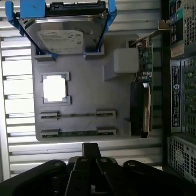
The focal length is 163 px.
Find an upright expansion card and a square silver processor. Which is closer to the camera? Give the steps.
Upright expansion card: at (143, 93), depth ≈ 25.3 cm
Square silver processor: at (55, 89), depth ≈ 31.3 cm
Compare the depths: 25.3 < 31.3
Closer: upright expansion card
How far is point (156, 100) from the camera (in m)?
0.332
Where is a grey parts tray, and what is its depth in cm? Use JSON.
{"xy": [82, 93], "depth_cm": 32.6}
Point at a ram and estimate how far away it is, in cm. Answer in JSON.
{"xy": [78, 133], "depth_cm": 32.8}
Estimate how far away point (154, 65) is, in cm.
33.0
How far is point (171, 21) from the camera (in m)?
0.301
